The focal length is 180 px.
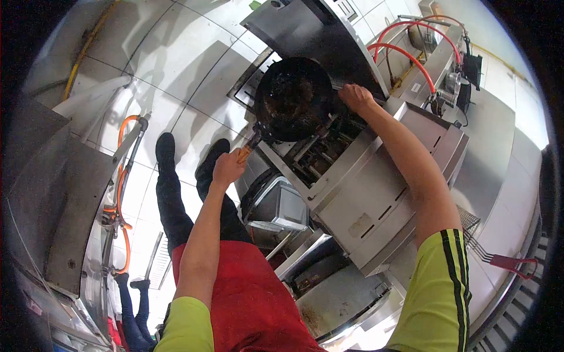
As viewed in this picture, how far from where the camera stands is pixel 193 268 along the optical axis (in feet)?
0.909

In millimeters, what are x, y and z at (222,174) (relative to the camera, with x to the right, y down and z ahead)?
(-158, -45, 484)

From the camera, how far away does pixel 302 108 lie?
0.628 metres

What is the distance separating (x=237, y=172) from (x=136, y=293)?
2.202m

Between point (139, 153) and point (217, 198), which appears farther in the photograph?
point (139, 153)

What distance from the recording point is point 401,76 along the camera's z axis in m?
1.116

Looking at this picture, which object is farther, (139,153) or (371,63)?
(139,153)

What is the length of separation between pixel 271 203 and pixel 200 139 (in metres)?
0.547

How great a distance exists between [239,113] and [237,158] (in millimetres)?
505

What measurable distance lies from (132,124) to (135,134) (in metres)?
0.320

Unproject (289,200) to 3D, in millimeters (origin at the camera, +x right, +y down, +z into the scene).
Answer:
(43, 42, 742)

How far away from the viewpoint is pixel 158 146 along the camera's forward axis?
784 millimetres

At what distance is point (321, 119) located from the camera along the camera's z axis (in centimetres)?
66.0

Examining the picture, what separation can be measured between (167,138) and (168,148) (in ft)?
0.207

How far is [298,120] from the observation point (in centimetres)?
67.0

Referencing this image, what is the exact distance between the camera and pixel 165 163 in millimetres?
787

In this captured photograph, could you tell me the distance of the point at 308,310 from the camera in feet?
2.258

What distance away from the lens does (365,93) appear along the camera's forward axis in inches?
14.33

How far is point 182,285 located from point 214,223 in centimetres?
16.8

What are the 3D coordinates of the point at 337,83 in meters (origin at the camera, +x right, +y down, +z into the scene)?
(0.221, -0.403, 0.565)
